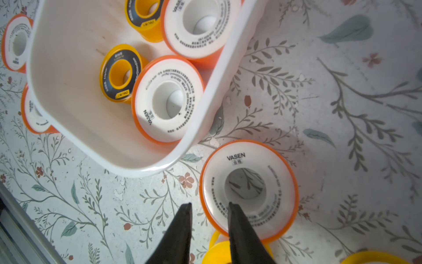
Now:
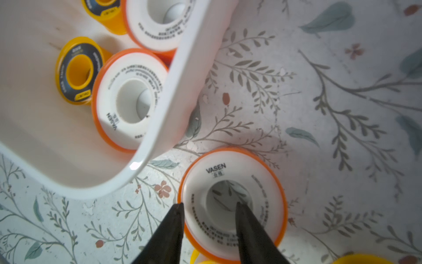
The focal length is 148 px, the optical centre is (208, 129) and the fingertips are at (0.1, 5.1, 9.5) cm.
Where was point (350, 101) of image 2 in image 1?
[367, 106]
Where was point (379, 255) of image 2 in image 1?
[393, 253]
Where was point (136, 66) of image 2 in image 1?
[171, 70]
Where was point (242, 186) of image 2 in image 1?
[260, 181]
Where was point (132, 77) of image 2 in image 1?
[167, 80]
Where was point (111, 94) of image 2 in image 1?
[148, 94]
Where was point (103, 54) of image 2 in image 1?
[141, 60]
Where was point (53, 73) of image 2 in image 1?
[97, 75]
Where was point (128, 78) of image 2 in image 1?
[164, 80]
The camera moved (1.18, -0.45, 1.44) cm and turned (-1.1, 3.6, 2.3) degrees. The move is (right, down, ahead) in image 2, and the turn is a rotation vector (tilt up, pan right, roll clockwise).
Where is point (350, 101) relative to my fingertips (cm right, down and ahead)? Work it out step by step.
Same point in image 1: (367, 106)
Lens distortion: small
With the camera's turn undone = (367, 106) rotated by (1.1, -3.6, -2.3) degrees = (348, 99)
Disparity in x = 348 - 350 = -2 px, too small to triangulate
Depth ~ 10.3 cm
Right of the camera = (x - centre x) * depth / focal length = (350 - 208) * 10.3 / 148 = 9.9 cm
Down from the camera = (y - centre y) * depth / focal length = (101 - 129) * 10.3 / 148 = -1.9 cm
From the fingertips = (right, down, depth) - fingertips = (9.9, -1.9, 10.3) - (0.1, 5.1, 9.5) = (9.8, -7.0, 0.8) cm
Between the fingers? no
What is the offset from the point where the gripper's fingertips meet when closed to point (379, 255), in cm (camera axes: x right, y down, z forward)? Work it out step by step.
Same point in image 1: (393, 253)
Lens distortion: small
With the camera's turn undone = (393, 253) rotated by (1.1, -3.6, -2.3) degrees = (373, 233)
Disparity in y = 233 - 255 = -22 px
Pixels from centre = 233 - 129 = 104 px
Depth = (focal length * move down - pixels from centre * move ahead) / disparity = (148 * (-0.45) - 104 * 1.44) / (-22) = (-66.6 - 149.76) / (-22) = -216.36 / (-22) = 9.8 cm
Right of the camera ~ 11.3 cm
Down from the camera ~ 7.9 cm
From the fingertips = (right, down, depth) - fingertips = (11.3, 7.9, 9.8) - (0.1, 5.1, 9.5) = (11.2, 2.8, 0.3) cm
Between the fingers? no
